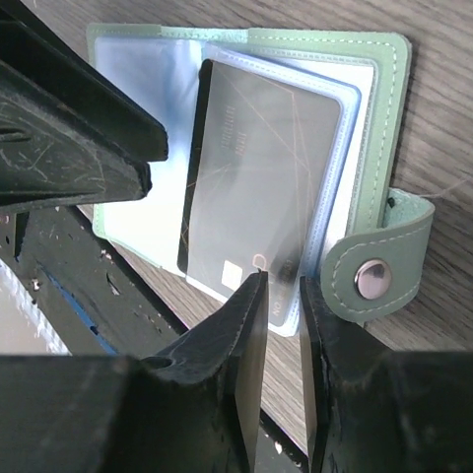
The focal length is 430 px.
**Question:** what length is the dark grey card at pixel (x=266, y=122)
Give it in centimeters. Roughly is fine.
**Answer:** Around 8cm long.

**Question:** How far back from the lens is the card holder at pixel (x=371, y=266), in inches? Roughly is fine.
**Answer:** 4in.

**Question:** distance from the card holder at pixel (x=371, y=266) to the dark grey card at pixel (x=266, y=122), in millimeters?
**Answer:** Approximately 63mm.

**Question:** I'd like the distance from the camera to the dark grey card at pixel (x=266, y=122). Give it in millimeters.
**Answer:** Around 142mm.

